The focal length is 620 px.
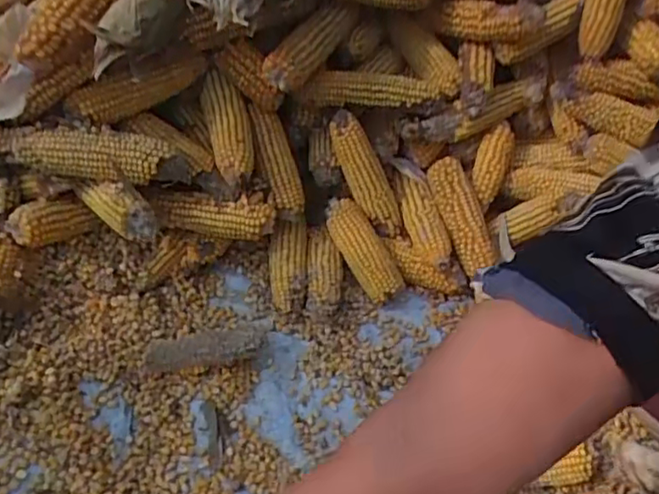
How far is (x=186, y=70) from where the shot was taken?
26.46 inches

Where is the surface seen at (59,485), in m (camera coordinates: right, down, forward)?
(-0.267, 0.237, 0.621)

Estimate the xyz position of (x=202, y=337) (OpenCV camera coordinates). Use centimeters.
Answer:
(-14.8, 10.6, 72.5)

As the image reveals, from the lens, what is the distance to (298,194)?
758 mm

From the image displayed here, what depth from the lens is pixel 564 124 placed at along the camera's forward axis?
32.32 inches

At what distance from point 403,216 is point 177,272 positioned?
30.7 centimetres

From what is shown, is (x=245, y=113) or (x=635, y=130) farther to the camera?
(x=635, y=130)

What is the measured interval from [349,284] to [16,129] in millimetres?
412

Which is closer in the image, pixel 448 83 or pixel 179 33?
pixel 179 33

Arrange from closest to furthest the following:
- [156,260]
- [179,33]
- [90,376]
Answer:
[179,33]
[90,376]
[156,260]

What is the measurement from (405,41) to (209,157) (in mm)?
304

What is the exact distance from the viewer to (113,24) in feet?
1.880

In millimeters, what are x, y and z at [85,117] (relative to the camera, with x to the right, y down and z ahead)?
(-249, -132, 649)

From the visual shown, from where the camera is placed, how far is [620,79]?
76.3 cm

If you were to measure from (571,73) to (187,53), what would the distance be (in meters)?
0.473

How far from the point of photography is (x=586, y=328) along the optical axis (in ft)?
0.876

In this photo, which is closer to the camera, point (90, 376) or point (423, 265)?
point (90, 376)

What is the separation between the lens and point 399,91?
756 mm

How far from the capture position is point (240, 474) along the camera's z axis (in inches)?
25.64

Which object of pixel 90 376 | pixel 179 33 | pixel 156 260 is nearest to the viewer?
pixel 179 33

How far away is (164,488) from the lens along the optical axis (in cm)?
64.6

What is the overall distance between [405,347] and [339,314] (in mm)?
93

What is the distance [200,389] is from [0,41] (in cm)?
41.3
